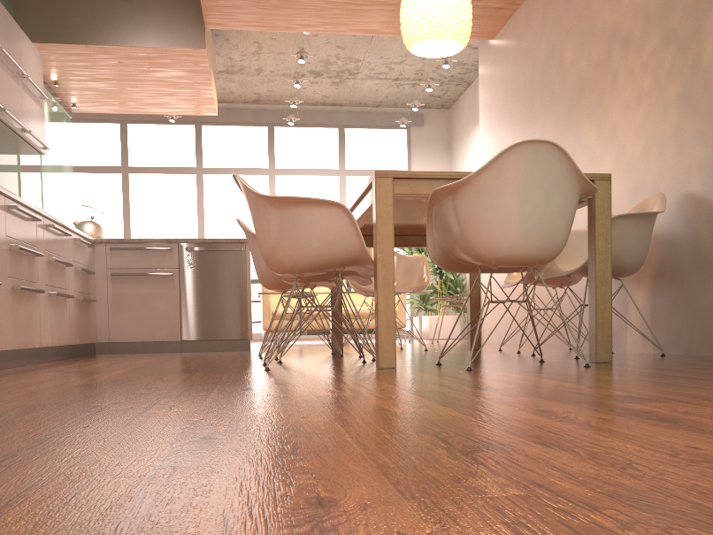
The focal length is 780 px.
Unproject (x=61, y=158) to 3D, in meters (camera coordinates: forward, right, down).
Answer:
(8.46, -3.08, -1.12)

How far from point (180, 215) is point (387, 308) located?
8573 mm

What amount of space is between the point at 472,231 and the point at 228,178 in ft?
28.7

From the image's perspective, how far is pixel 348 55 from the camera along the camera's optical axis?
31.6 ft

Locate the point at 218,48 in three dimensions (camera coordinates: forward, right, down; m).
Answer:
(9.35, -1.58, -2.48)

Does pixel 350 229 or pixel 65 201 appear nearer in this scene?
pixel 350 229

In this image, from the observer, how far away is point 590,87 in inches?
208

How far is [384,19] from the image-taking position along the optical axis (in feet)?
22.9

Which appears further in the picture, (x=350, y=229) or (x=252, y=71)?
(x=252, y=71)

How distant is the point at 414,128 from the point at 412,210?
7895mm

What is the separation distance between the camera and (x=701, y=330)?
3883mm

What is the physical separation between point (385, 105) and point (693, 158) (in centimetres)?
803

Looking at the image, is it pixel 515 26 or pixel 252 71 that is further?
pixel 252 71

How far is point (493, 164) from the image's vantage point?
9.82 feet

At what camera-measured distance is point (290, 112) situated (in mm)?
11601

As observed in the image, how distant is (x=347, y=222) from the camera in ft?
10.9

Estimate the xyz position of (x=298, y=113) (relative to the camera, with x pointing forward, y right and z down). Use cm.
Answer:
(1162, -83, -219)

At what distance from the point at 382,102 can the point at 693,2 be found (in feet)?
25.1

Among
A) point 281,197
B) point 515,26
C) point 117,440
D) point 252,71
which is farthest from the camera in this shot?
point 252,71

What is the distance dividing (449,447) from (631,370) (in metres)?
1.91

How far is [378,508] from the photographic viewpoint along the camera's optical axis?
28.3 inches

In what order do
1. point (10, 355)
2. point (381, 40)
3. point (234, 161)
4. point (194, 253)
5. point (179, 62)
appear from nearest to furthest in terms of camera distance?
point (10, 355) → point (194, 253) → point (179, 62) → point (381, 40) → point (234, 161)

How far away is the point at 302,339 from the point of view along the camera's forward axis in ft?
37.4
